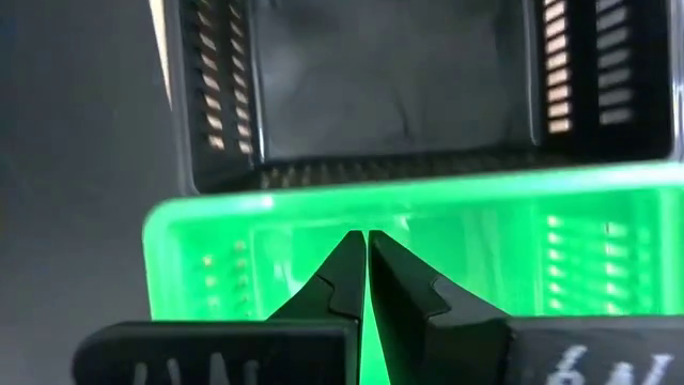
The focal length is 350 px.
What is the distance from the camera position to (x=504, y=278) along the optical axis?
171 mm

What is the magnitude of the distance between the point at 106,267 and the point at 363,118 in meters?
0.177

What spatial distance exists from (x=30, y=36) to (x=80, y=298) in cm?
15.9

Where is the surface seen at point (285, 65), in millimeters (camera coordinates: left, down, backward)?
(28, -68, -187)

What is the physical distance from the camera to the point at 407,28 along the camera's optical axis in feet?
0.608

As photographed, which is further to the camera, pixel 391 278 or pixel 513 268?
pixel 513 268

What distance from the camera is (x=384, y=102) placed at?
0.616 feet

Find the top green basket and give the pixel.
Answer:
(267, 257)

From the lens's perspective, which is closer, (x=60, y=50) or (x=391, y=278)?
(x=391, y=278)

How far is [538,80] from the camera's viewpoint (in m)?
0.182

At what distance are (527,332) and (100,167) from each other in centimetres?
23.8

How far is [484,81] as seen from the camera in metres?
0.187

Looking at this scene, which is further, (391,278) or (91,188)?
(91,188)

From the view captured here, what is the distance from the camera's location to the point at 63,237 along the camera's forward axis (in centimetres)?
20.8

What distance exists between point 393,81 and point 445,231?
0.083 metres

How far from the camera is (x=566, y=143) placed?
6.41 inches

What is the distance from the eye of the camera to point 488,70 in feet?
0.612

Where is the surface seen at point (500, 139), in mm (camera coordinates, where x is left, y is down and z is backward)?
(-87, -28, -187)
